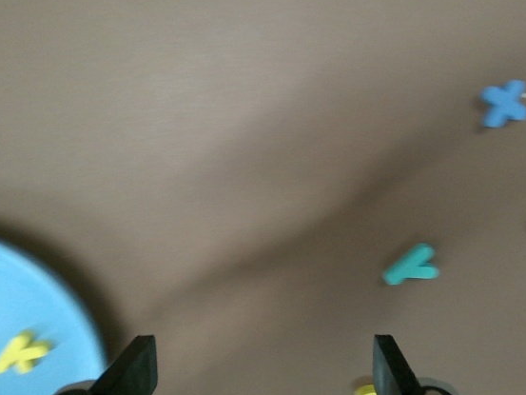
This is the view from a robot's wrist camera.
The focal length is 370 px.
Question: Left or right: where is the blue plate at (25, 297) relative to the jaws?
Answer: Left

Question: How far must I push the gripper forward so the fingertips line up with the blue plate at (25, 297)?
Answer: 7.2cm

